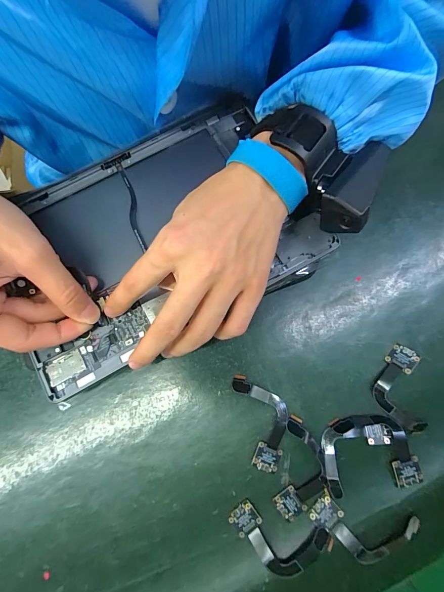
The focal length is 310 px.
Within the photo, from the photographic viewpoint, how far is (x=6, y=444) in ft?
0.813

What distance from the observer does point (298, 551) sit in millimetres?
219

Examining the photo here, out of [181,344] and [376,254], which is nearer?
[181,344]

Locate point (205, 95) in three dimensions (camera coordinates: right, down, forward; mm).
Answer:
(-15, -180, 277)

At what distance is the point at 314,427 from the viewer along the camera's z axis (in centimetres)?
24.6

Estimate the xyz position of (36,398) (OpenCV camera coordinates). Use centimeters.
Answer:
(-15.4, 8.5, 25.6)

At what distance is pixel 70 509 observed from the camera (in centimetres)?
23.8

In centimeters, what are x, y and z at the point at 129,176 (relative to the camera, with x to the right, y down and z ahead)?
(-8.2, -10.6, 27.5)

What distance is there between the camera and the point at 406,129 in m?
0.223

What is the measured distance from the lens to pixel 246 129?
27.9 centimetres

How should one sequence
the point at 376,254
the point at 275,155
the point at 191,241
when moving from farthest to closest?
the point at 376,254 > the point at 275,155 > the point at 191,241

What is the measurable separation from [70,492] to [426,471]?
0.897 feet

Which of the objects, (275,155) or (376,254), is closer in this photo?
(275,155)

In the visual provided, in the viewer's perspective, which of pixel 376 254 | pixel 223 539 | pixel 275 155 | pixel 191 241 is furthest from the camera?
pixel 376 254

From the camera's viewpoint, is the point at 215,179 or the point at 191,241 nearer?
the point at 191,241

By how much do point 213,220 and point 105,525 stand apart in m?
0.240

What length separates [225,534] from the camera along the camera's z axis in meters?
0.231

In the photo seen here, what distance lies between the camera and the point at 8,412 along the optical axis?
0.253 m

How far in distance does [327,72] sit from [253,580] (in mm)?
351

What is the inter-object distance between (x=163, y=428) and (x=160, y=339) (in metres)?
0.092

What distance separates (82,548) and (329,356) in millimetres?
241

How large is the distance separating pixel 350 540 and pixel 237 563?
0.272 feet

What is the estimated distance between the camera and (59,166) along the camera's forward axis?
0.959 ft
